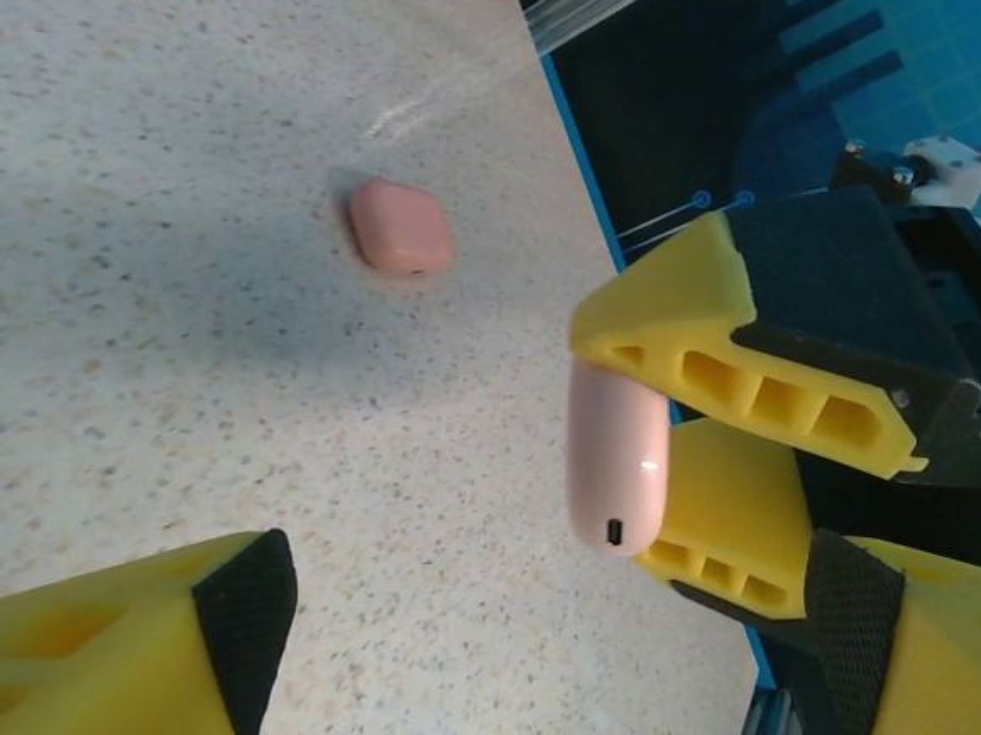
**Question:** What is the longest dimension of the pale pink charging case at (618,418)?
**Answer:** The span of the pale pink charging case at (618,418) along its longest direction is 3.4 cm.

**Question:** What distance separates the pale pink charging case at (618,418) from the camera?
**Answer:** Measured from the camera, the pale pink charging case at (618,418) is 12.5 cm away.

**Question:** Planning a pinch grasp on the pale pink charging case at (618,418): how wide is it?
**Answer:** A gripper closing on the pale pink charging case at (618,418) needs an opening of about 1.9 cm.

